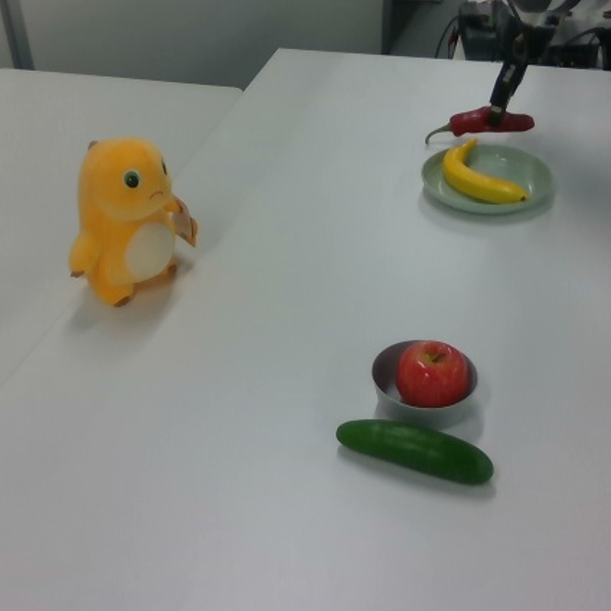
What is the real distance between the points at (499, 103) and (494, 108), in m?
0.025
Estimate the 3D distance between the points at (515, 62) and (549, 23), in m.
0.077
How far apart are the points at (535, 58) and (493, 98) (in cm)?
8.6
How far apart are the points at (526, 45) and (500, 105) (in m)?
0.103
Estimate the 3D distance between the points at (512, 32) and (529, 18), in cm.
4.0
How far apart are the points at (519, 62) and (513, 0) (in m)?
0.177
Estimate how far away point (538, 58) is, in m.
1.377
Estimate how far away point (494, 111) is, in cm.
145.0
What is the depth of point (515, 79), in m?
1.403
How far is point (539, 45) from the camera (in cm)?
136.1
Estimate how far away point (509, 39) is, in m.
1.374
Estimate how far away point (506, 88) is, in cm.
138.3
